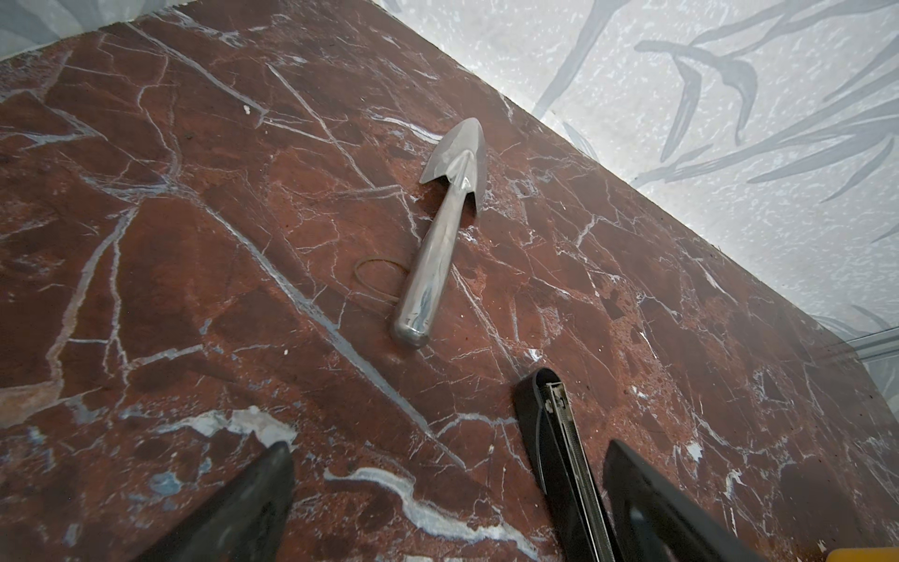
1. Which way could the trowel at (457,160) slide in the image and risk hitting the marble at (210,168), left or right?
left
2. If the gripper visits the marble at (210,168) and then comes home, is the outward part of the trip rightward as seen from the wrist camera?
no
